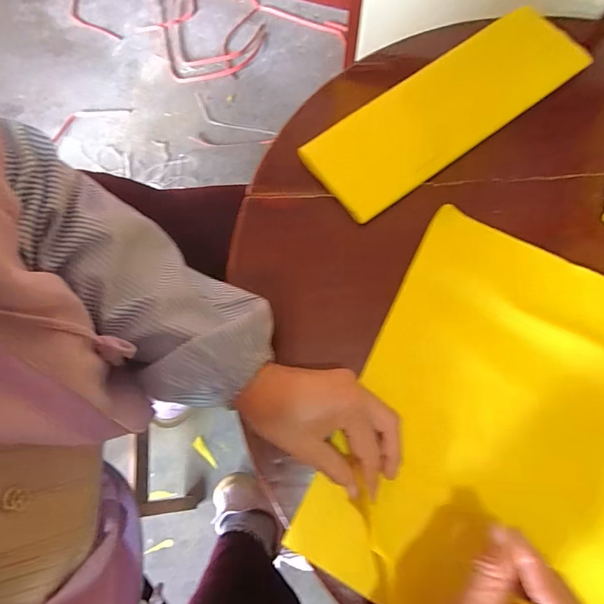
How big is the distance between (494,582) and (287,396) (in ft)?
0.56

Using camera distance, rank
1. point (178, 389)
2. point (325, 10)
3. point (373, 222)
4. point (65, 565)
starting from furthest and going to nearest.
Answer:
1. point (325, 10)
2. point (373, 222)
3. point (178, 389)
4. point (65, 565)

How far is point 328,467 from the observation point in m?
0.31

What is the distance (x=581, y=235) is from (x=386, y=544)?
0.37m

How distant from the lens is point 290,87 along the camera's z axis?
43.17 inches

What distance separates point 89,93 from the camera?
3.609 ft

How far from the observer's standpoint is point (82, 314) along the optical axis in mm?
242

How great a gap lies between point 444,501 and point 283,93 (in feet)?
3.57

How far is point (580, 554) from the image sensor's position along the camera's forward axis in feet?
1.02

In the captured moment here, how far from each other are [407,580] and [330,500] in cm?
8.1

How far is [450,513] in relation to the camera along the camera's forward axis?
0.33 metres

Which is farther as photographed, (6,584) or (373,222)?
(373,222)

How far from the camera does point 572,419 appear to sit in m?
0.34

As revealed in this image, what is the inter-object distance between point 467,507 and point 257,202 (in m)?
0.35

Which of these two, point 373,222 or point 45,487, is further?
point 373,222

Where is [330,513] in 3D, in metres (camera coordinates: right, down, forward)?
(0.024, 0.180, 0.337)

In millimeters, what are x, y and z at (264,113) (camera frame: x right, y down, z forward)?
(-103, -519, 1061)

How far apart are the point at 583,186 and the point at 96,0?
1497 mm

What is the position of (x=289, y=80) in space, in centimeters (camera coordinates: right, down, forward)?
(-3.6, -64.1, 111.1)

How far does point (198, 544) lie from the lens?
780 mm

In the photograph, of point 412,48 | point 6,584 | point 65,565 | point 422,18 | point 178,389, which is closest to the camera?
point 6,584

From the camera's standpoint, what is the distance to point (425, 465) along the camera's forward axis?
1.136ft

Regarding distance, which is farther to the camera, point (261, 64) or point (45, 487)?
point (261, 64)
